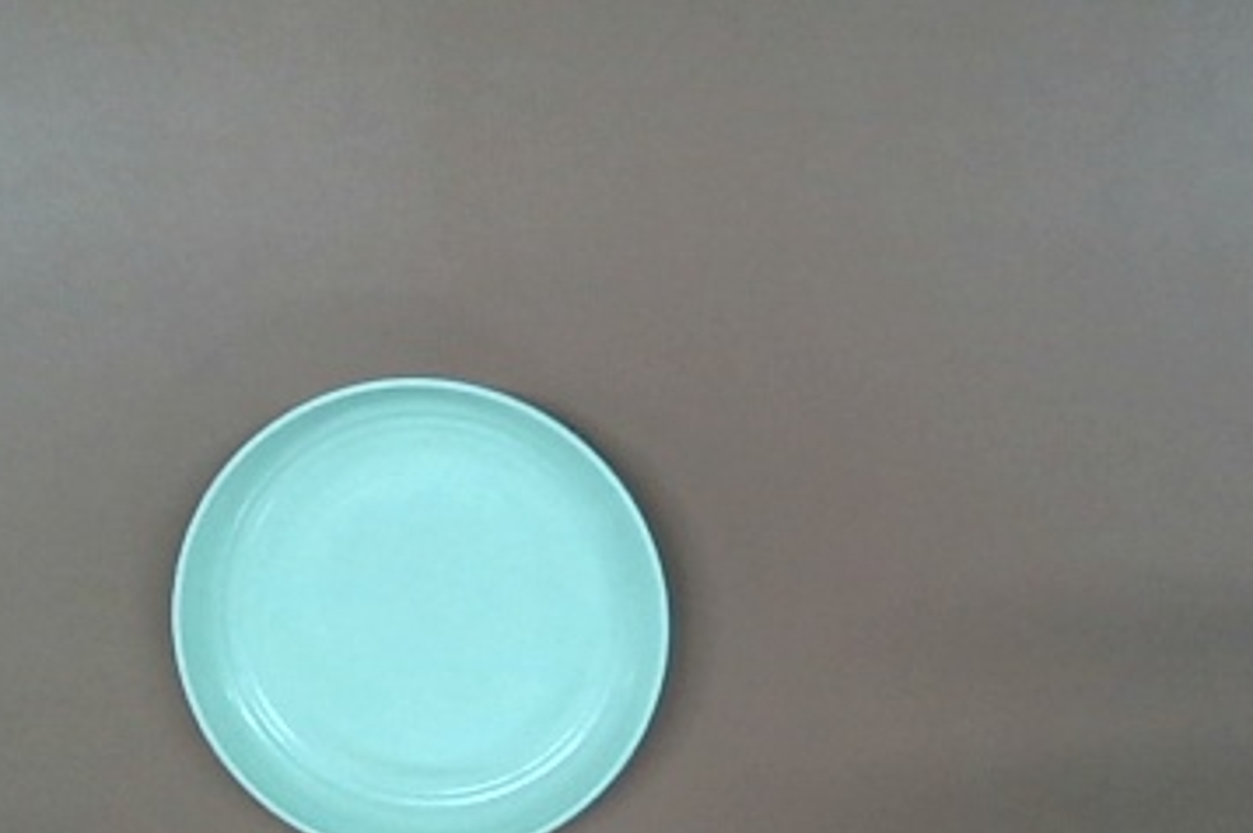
Query: How wide is the blue plate located at <418, 579> from the gripper's point of view (inches)? Roughly is fine. Don't use digits.
Result: Eight inches
Query: How far is the blue plate located at <418, 579> from me, looking through this camera (inches)? Roughly is fine. Don't use digits.
Result: Twenty-two inches
